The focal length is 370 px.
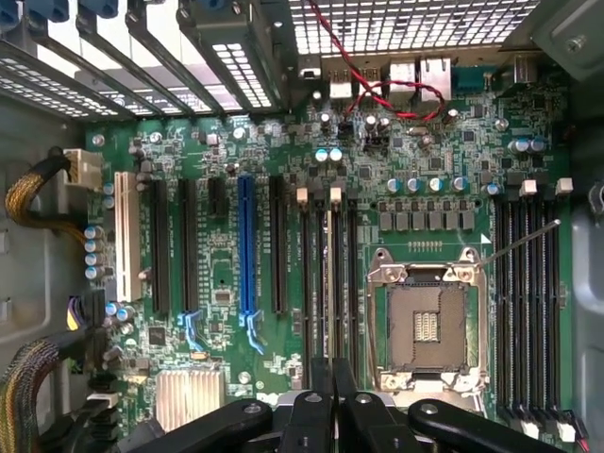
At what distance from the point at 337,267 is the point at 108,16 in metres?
0.18

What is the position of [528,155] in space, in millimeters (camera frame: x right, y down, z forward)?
(145, -48, 236)

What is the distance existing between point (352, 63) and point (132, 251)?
0.18 m

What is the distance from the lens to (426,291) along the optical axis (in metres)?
0.24

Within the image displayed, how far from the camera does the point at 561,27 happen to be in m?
0.17

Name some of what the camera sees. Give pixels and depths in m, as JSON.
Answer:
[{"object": "vent grille", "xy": [415, 24], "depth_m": 0.177}]

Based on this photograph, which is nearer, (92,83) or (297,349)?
(92,83)

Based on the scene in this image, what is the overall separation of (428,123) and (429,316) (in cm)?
12.6

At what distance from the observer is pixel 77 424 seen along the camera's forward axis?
9.42 inches

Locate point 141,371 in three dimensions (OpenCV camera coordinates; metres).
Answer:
(-0.112, 0.099, 0.259)

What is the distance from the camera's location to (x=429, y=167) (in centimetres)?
24.1

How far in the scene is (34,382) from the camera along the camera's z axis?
18.2cm

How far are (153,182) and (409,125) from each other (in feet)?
0.57

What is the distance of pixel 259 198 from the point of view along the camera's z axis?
9.89 inches

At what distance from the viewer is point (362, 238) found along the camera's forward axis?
24.5cm

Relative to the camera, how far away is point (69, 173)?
0.23m

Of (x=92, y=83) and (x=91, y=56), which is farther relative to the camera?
(x=92, y=83)

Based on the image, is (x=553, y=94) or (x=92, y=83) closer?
(x=92, y=83)
